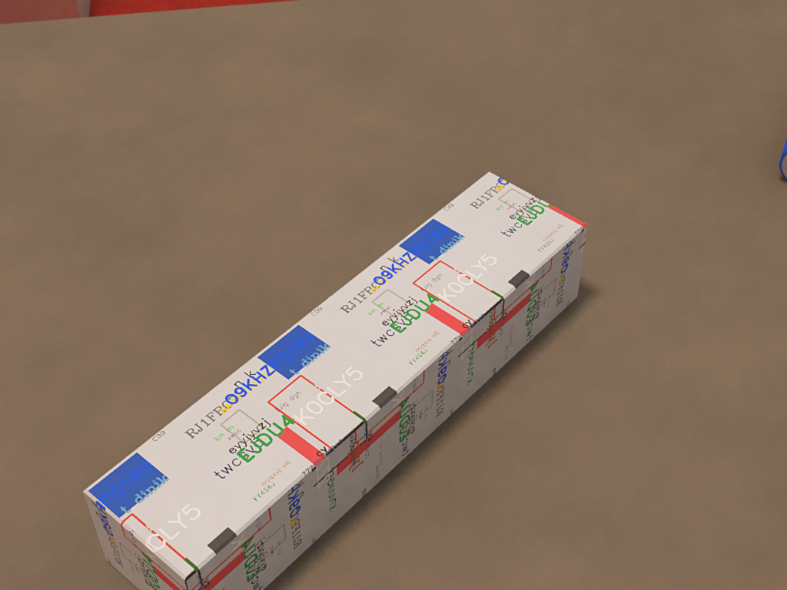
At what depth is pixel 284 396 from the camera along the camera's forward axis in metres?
0.361

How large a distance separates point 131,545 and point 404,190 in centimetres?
20.3

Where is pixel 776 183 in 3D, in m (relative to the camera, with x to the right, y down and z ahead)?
(0.157, -0.046, 0.487)

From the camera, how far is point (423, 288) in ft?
1.290

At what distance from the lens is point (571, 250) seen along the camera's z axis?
1.360 ft

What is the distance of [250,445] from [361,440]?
0.112 ft

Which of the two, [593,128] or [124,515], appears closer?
[124,515]

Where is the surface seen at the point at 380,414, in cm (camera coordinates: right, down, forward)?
(-0.4, 3.6, 36.1)

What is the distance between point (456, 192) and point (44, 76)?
202 millimetres

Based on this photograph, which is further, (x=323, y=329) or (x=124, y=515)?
(x=323, y=329)

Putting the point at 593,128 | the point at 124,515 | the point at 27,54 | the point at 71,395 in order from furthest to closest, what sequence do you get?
the point at 27,54 > the point at 593,128 > the point at 71,395 > the point at 124,515

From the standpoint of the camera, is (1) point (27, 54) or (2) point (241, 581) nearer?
(2) point (241, 581)

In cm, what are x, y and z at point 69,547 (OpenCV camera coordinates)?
(-10.1, 7.8, 36.9)

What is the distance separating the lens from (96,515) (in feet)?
1.128

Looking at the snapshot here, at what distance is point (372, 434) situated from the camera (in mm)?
363

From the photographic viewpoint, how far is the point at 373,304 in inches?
15.28

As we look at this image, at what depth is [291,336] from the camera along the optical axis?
379 millimetres

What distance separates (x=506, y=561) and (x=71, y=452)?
14.8 cm

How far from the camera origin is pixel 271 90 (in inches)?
21.00

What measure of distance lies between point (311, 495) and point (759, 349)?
0.176 m

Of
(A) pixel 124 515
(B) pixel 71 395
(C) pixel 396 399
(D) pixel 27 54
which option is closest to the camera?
(A) pixel 124 515

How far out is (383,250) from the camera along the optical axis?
0.461 metres

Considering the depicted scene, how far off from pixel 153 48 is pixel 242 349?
19.7 cm
